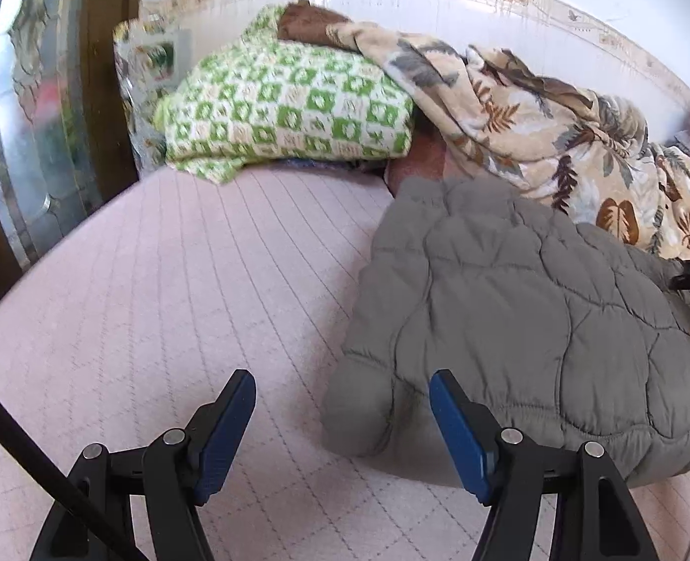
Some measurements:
The real-world distance between pixel (381,299) and pixel (306,151) is approximately 15.6 inches.
The distance from the camera to pixel (274,130) exceeds that to pixel (236,416) by 14.4 inches.
Going straight from pixel (149,171) to pixel (236,416) covers 35.7 inches.
Seen from the camera, pixel (381,299) lies at a depth of 6.9 inches.
Pixel (371,216) is at a depth of 18.2 inches.
The camera sees pixel (306,151) at a depth of 19.1 inches.
Judging by eye, pixel (322,358) is 9.7 inches from the camera.
